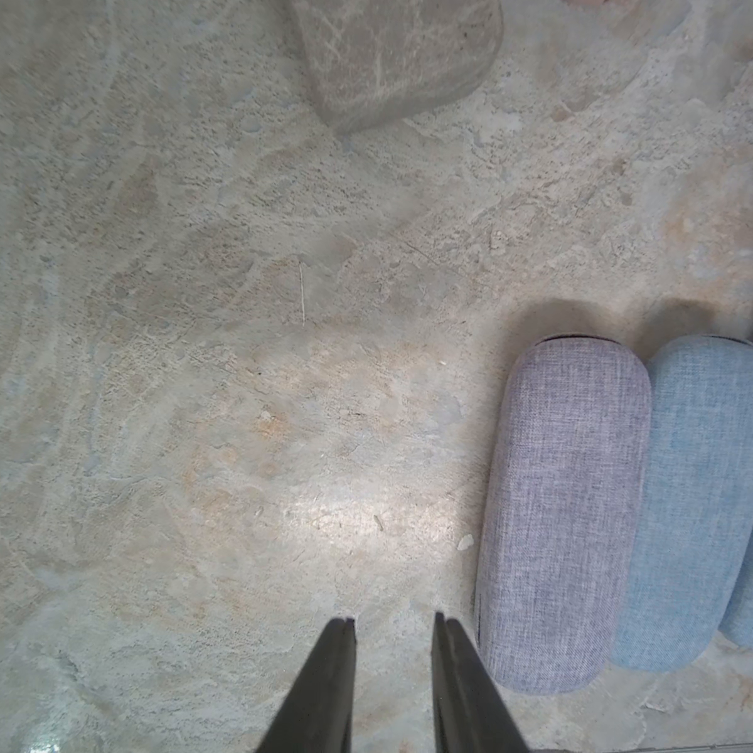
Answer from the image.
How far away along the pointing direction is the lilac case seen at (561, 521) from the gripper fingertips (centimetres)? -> 7.5 centimetres.
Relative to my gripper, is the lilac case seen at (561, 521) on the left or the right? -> Right.
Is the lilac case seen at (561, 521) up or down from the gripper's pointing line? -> Down.
